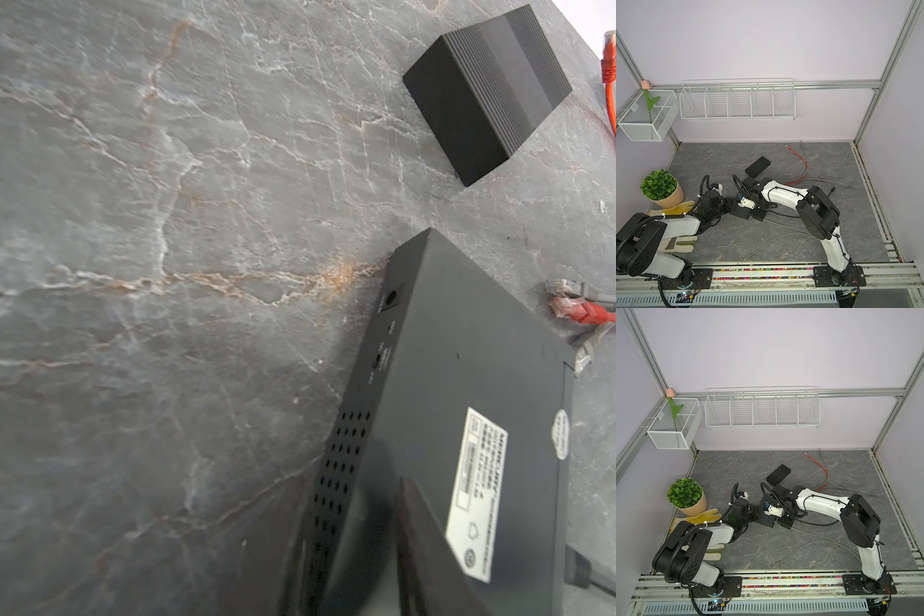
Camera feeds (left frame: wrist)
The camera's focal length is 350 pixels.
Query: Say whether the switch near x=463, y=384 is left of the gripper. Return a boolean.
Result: False
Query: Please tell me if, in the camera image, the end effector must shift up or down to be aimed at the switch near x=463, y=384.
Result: up
